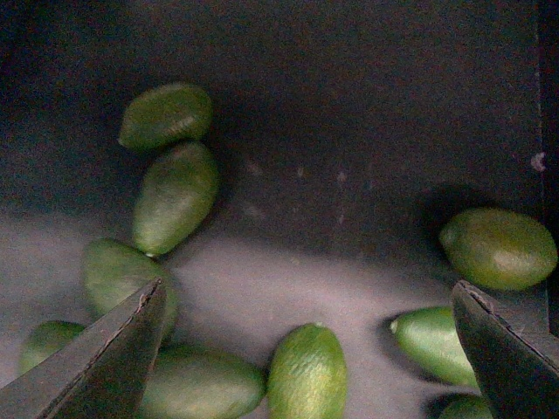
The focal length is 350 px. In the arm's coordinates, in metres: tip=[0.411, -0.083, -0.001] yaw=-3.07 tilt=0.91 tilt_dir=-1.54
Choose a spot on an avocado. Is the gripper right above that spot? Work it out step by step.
Avocado: pixel (308, 373)
Going straight down, the gripper lands at: (272, 331)
Gap right in the picture ≈ 0.022 m
Gap up in the picture ≈ -0.029 m
Picture right, in the arm's axes = (cos(yaw), sin(yaw)) = (cos(-3.07), sin(-3.07)) = (-0.997, -0.072)
Picture up, in the arm's axes = (-sin(yaw), cos(yaw)) = (0.072, -0.997)
Move = gap right × picture right + gap up × picture up = 0.022 × (-0.997, -0.072) + (-0.029) × (0.072, -0.997) = (-0.024, 0.027) m
Target = tip + move = (0.411, -0.083) + (-0.024, 0.027) = (0.387, -0.056) m
Length of the move = √((-0.024)² + 0.027²) = 0.036 m
Lined up (within 0.02 m)? 0.036 ≥ 0.02, so no
